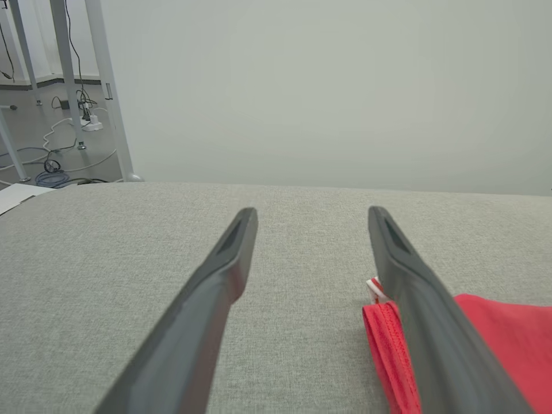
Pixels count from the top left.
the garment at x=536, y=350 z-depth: 183 mm
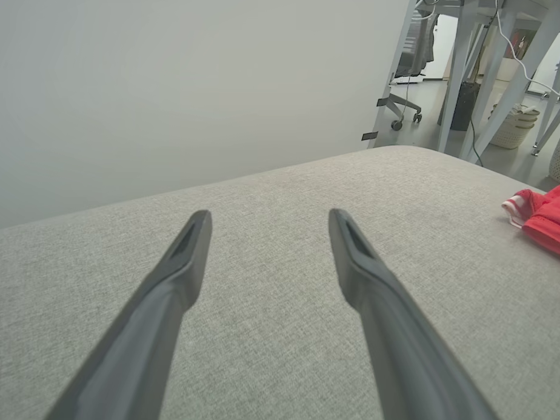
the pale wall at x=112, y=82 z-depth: 410 mm
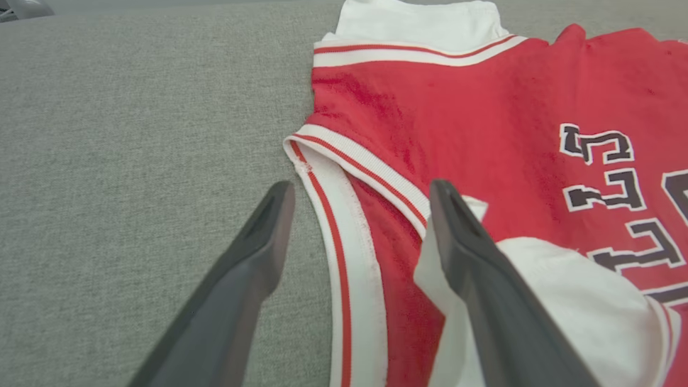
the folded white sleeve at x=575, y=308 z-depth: 138 mm
